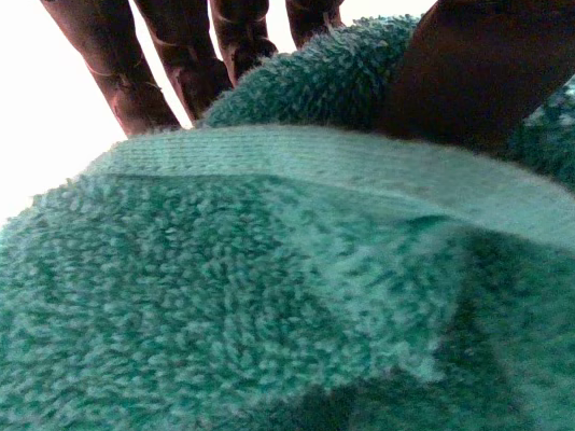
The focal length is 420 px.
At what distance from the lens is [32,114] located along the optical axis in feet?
1.888

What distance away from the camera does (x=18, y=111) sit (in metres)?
0.571

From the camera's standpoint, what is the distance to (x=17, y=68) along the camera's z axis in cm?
58.7

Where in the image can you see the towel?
(280,302)

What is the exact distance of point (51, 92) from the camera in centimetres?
59.2
